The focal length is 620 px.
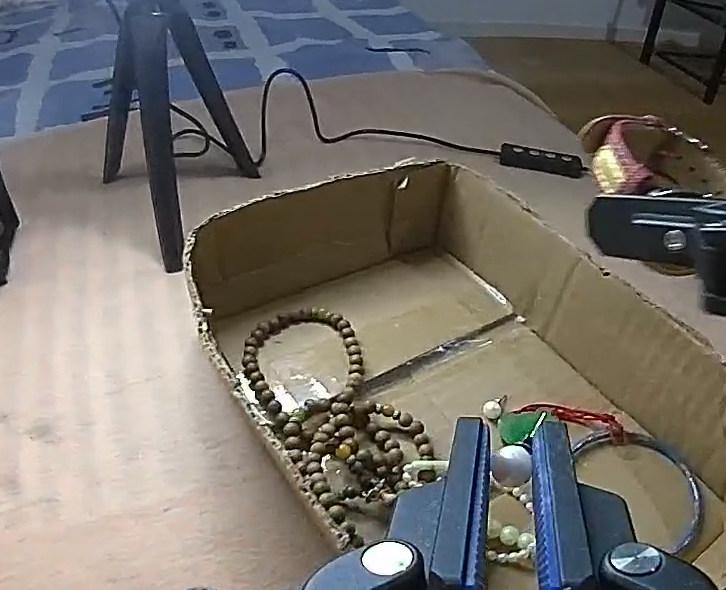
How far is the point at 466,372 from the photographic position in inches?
11.89

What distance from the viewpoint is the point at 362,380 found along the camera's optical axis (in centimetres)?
29.3

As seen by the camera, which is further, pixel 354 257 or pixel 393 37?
pixel 393 37

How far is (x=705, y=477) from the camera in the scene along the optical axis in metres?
0.24

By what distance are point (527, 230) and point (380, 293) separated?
8.8 cm

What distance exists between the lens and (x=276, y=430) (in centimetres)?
26.8

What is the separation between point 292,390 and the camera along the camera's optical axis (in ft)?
0.94

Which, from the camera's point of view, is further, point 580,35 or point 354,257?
point 580,35

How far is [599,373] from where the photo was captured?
291 mm

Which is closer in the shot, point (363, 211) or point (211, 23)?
point (363, 211)

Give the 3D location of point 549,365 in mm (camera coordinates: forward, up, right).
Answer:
(307, -37, 96)

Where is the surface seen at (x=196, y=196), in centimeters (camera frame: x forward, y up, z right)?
(43.1, 6.9, -12.2)

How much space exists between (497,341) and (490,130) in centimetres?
27.6

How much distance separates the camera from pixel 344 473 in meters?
0.25

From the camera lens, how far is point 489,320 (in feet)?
1.08

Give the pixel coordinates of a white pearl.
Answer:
[510, 467]

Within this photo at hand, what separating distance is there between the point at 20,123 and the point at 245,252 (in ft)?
1.32

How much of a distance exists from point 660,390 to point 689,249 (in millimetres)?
148
